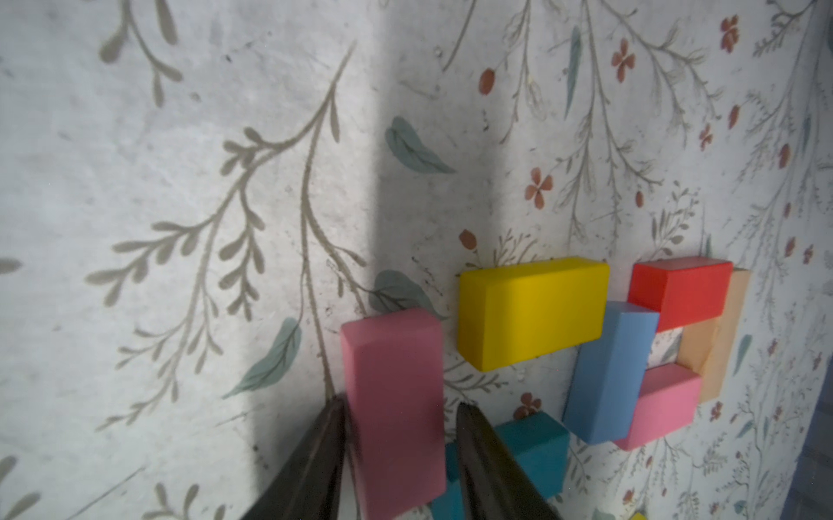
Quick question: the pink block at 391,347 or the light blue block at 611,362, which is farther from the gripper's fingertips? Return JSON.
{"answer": "light blue block"}
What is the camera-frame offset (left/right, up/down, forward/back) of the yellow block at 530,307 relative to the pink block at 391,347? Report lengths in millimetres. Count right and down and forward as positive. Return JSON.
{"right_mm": 48, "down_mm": -7, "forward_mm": 19}
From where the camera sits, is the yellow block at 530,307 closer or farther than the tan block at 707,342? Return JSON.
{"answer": "closer"}
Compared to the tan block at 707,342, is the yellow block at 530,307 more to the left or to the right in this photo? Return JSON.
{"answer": "left"}
